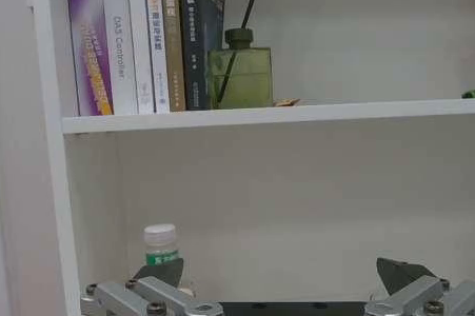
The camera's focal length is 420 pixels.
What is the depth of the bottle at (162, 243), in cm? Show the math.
True size ≈ 3.9 cm
Opposite edges: (145, 245), (177, 243)
Size in pixels = √((177 - 145)² + (245 - 243)²) = 32 px
Depth = focal length × true size / size in pixels = 420 × 3.9 / 32 = 51.2 cm
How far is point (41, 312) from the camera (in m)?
0.74
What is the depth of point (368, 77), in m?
0.74
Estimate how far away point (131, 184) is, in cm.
72.6
